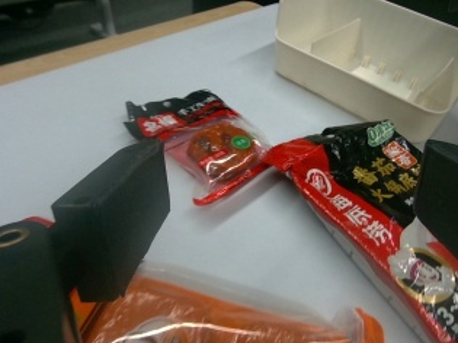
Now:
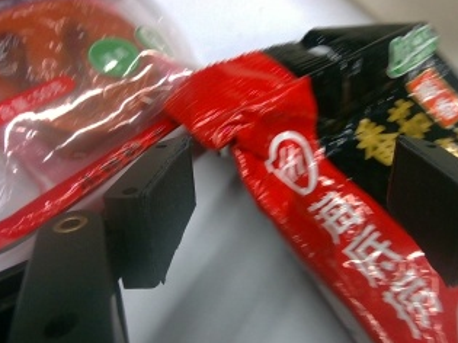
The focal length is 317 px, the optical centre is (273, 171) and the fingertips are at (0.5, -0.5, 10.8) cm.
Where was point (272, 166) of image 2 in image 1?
[309, 182]
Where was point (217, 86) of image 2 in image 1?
[282, 151]
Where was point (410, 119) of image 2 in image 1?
[384, 166]
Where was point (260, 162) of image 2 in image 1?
[303, 179]
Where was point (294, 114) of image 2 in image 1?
[318, 160]
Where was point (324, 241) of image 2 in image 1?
[335, 210]
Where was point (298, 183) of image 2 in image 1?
[322, 190]
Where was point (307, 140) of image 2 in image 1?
[324, 173]
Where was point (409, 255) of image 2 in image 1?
[375, 215]
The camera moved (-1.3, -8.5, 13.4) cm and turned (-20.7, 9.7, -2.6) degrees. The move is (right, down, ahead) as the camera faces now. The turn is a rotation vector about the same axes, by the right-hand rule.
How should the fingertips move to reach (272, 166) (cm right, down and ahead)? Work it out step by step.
In image 1: (309, 182)
Lens distortion: small
With the camera's turn undone = (309, 182) rotated by (20.7, -9.7, 2.6) degrees = (257, 64)
Parallax in y = 64 - 166 = -102 px
Pixels from centre = 64 - 171 = -107 px
Depth = (focal length * move down - pixels from centre * move ahead) / parallax = (317 * (-8.5) - (-107) * 13.4) / (-102) = (-2694.5 - (-1433.8)) / (-102) = -1260.7 / (-102) = 12.4 cm
Right of the camera = (x - centre x) * depth / focal length = (272 - 273) * 12.4 / 317 = 0.0 cm
Down from the camera = (y - centre y) * depth / focal length = (166 - 171) * 12.4 / 317 = -0.2 cm
From the fingertips = (right, down, depth) - fingertips = (0.0, -0.2, 12.4) - (0.5, -0.5, 10.8) = (-0.5, 0.3, 1.6) cm
Between the fingers? maybe
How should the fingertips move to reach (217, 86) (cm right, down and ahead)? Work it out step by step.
In image 1: (282, 151)
Lens distortion: small
With the camera's turn undone = (282, 151) rotated by (20.7, -9.7, 2.6) degrees = (230, 26)
Parallax in y = 26 - 86 = -60 px
Pixels from centre = 26 - 171 = -145 px
Depth = (focal length * move down - pixels from centre * move ahead) / parallax = (317 * (-8.5) - (-145) * 13.4) / (-60) = (-2694.5 - (-1943)) / (-60) = -751.5 / (-60) = 12.5 cm
Right of the camera = (x - centre x) * depth / focal length = (217 - 273) * 12.5 / 317 = -2.2 cm
Down from the camera = (y - centre y) * depth / focal length = (86 - 171) * 12.5 / 317 = -3.4 cm
From the fingertips = (right, down, depth) - fingertips = (-2.2, -3.4, 12.5) - (0.5, -0.5, 10.8) = (-2.7, -2.9, 1.7) cm
Between the fingers? no
